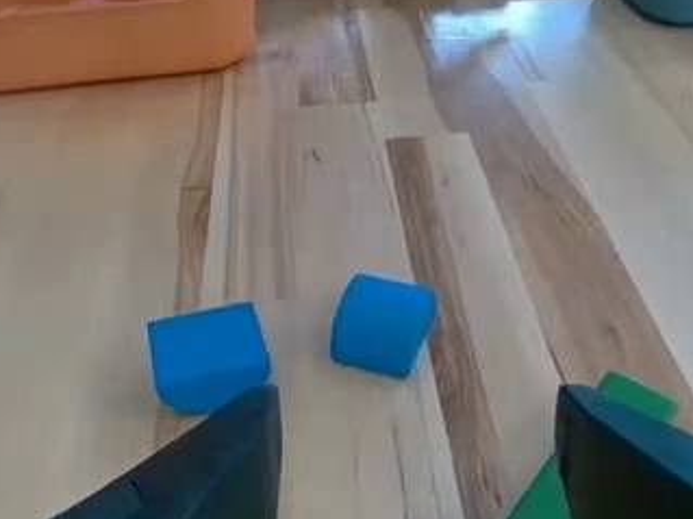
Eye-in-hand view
<question>Is pixel <357, 400> more distant from the camera than 54 centimetres?</question>
<answer>no</answer>
<question>Is pixel <292, 96> more distant from the camera than 100 centimetres?</question>
<answer>no</answer>
<question>Is pixel <92, 61> more distant from the camera than 20 centimetres?</question>
<answer>yes</answer>
<question>Is pixel <546, 5> more distant from the camera than 100 centimetres?</question>
<answer>no</answer>
<question>Is pixel <131, 55> more distant from the camera than 60 centimetres?</question>
<answer>no</answer>
<question>Is pixel <342, 300> more distant from the camera than 30 centimetres?</question>
<answer>no</answer>
<question>does pixel <498, 29> exceed 80 centimetres in distance from the camera</question>
<answer>no</answer>
<question>distance from pixel <498, 29> to pixel <92, 61>? (in cm)</question>
<answer>25.4</answer>
